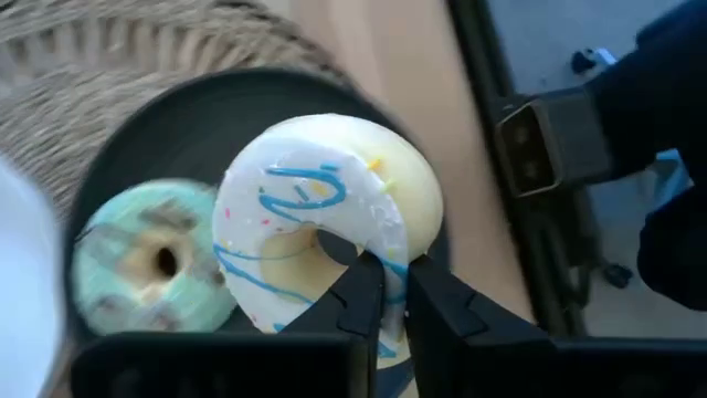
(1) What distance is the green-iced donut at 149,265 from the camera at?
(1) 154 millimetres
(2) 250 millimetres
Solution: 1
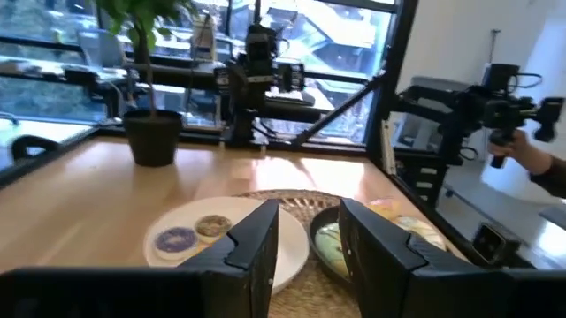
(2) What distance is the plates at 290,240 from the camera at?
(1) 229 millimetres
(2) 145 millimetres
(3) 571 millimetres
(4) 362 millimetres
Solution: 4
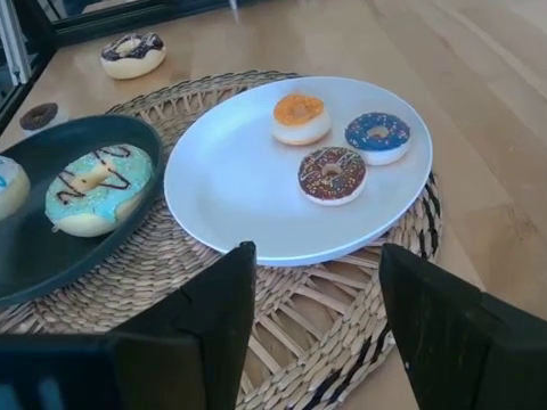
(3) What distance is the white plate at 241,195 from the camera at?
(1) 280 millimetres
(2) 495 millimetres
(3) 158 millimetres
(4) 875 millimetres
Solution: 1
